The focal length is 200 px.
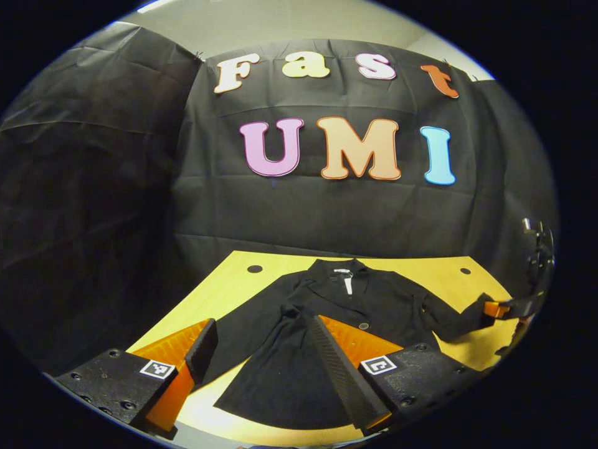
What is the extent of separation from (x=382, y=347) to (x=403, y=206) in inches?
30.91

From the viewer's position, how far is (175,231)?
33.78 inches

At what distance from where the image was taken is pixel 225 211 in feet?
2.85

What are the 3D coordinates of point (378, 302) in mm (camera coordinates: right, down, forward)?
(203, 211, 423)

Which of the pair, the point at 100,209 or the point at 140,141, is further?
the point at 140,141

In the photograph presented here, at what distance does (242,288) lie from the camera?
1.590 feet

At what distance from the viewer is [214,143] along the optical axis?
2.671ft

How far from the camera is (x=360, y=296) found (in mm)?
456

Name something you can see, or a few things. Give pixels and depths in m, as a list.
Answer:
- black jacket (355, 305): 0.420 m
- yellow table (237, 274): 0.554 m
- black cloth wall (299, 212): 0.841 m

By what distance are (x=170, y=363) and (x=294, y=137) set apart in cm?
86.1

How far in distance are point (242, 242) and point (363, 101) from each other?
91.4 centimetres

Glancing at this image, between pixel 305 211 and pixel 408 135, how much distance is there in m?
0.60

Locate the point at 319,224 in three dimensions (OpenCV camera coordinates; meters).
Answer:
(0.087, -0.001, 0.836)

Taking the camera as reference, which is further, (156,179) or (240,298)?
(156,179)

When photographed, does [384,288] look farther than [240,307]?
Yes

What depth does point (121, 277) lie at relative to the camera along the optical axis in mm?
449

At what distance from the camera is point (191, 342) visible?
8.4cm

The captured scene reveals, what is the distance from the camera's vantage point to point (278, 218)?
859 millimetres
